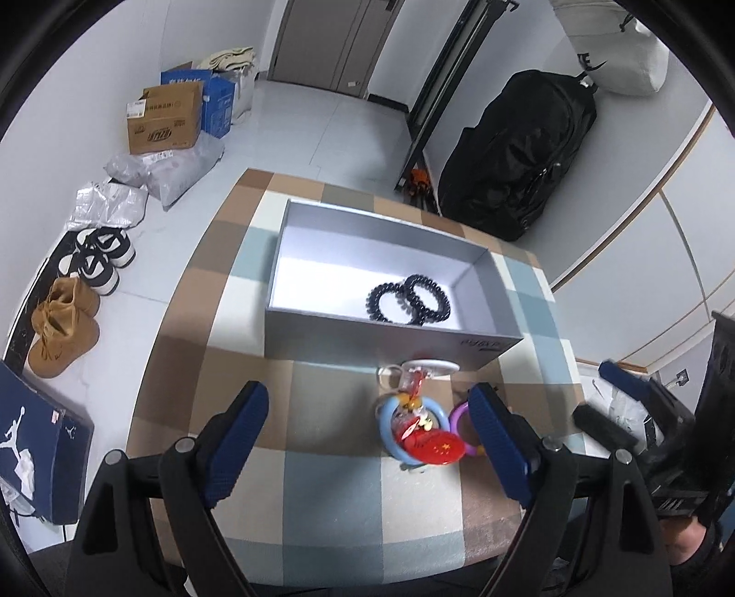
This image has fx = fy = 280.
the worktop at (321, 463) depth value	159 mm
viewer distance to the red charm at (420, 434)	184 mm
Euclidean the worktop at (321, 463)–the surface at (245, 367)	80 mm
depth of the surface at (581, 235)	398 mm
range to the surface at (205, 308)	186 mm
